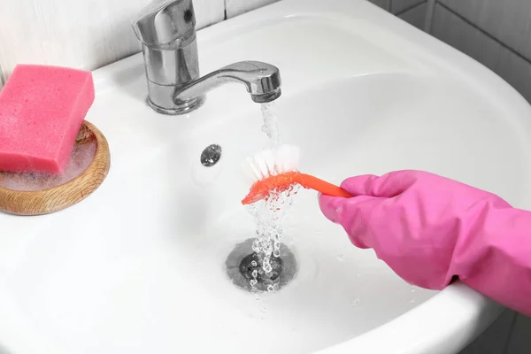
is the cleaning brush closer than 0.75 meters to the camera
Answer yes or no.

No.

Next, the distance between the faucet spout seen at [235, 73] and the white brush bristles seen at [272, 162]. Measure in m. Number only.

0.094

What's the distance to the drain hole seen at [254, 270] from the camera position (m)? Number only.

1.069

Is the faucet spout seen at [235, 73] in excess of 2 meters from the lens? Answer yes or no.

No.

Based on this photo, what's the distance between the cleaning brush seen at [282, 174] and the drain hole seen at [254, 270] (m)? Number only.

0.131

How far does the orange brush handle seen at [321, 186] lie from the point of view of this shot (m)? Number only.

0.963

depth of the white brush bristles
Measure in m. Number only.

1.001

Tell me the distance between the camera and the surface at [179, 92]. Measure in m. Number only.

1.052

